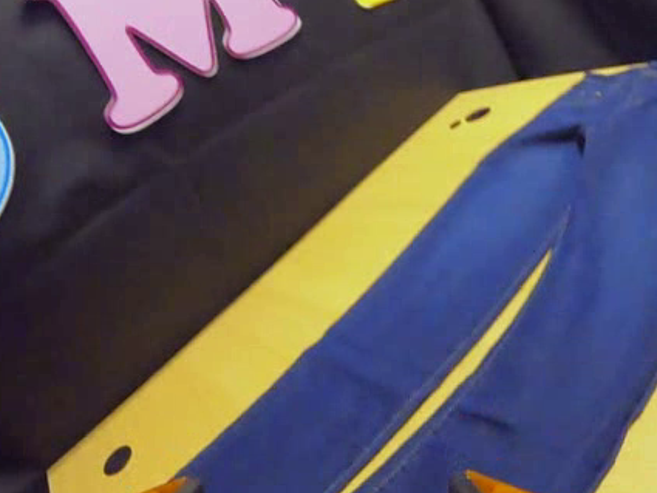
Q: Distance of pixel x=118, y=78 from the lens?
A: ~22.5 in
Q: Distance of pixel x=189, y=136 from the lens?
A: ~25.9 in
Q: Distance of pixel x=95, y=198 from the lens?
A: ~23.3 in
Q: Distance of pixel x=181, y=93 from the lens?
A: ~24.9 in
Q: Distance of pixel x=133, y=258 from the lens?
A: ~25.2 in
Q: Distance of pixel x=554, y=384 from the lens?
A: ~13.6 in
